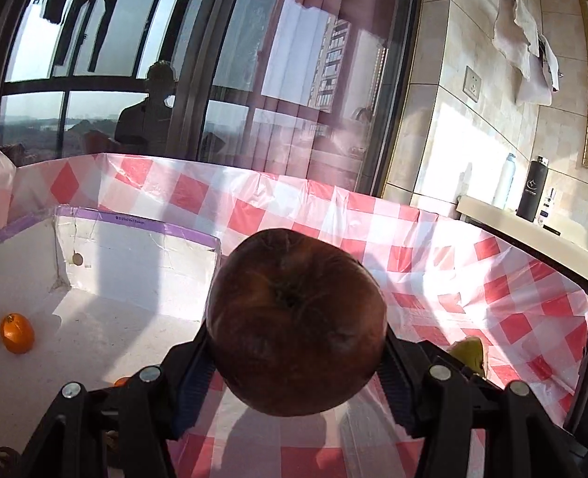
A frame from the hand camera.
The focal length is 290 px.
Tell me: the surface at [186, 409] or the black bottle at pixel [535, 188], which is nearer the camera? surface at [186, 409]
What depth would a depth sensor at the camera report for the dark brown apple at pixel [297, 322] in centimetres? Just the number. 7.8
What's the distance to the white bottle at pixel [505, 181] from the camera position in centimetres? Just the number. 68.9
How far off is the surface at [125, 327] from whoever took this picture in centimetres? Just the number. 28.6
I need to know which of the surface at [186, 182] and the surface at [213, 355] is farther from the camera. surface at [186, 182]
Give the depth of the surface at [297, 172] relative to the camera. In centimetres, please. Just the number. 79.8
depth of the surface at [167, 195]
In centimetres, please. Just the number. 46.5
